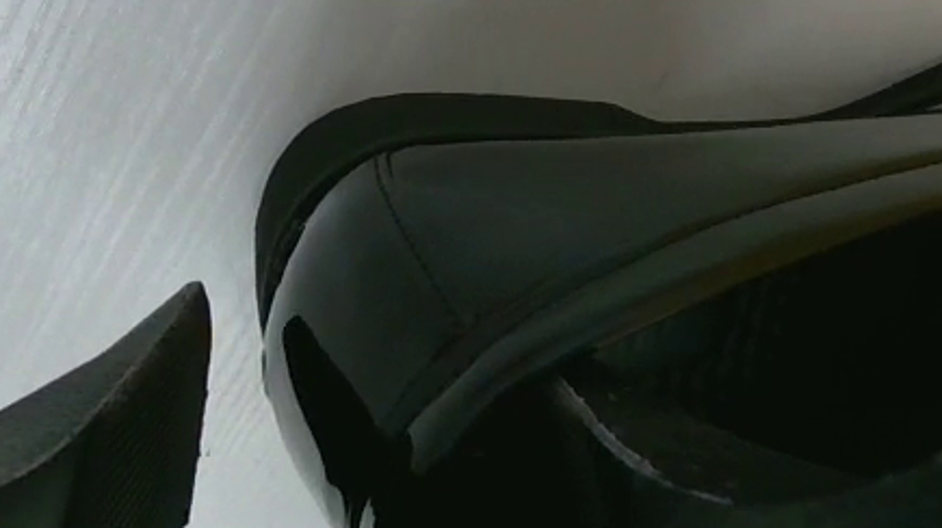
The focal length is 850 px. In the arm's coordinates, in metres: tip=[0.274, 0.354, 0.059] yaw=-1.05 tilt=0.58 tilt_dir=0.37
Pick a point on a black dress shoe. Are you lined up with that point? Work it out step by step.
Black dress shoe: pixel (772, 310)
Going straight down, the gripper lands at: (340, 299)
Gap right in the image ~ 0.105 m
Gap up in the image ~ -0.024 m
Image right, in the arm's axes = (cos(yaw), sin(yaw)) = (cos(-1.05), sin(-1.05)) = (0.498, -0.867)
Image up, in the arm's axes = (-sin(yaw), cos(yaw)) = (0.867, 0.498)
Move = gap right * image right + gap up * image up = 0.105 * (0.498, -0.867) + (-0.024) * (0.867, 0.498) = (0.031, -0.103) m
Goal = tip + move = (0.274, 0.354) + (0.031, -0.103) = (0.305, 0.251) m
Distance to move = sqrt(0.031**2 + (-0.103)**2) = 0.108 m
Lined up (within 0.02 m)? 0.108 >= 0.02, so no
